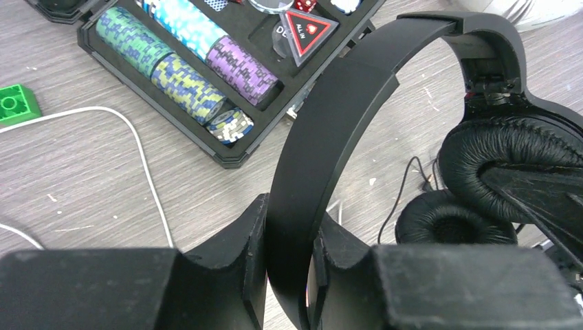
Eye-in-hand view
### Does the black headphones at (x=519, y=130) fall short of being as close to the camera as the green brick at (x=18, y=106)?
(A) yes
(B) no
(B)

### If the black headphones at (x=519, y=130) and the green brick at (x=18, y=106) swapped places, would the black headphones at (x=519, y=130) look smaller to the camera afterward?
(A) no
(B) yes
(B)

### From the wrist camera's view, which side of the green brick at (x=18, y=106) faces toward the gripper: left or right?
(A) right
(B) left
(A)

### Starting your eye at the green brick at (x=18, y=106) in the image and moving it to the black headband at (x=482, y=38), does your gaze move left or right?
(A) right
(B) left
(A)

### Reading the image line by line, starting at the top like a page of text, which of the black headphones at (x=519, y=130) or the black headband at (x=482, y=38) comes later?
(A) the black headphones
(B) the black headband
(A)

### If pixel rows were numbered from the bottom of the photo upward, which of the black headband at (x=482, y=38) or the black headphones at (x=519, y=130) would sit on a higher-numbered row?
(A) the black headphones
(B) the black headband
(B)

